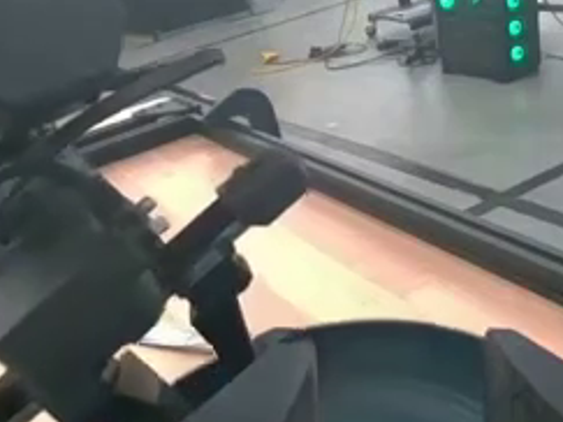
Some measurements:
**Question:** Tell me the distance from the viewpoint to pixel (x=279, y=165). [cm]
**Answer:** That's 31.1 cm.

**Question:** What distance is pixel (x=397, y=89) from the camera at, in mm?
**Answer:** 3689 mm or so.

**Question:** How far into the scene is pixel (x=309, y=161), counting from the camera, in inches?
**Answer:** 24.9 in from the camera.

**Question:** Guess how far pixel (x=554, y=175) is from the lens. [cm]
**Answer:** Depth: 245.7 cm.

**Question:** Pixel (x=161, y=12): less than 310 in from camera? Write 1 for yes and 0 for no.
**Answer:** 1

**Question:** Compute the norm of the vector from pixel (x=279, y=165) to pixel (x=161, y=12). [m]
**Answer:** ~4.963 m

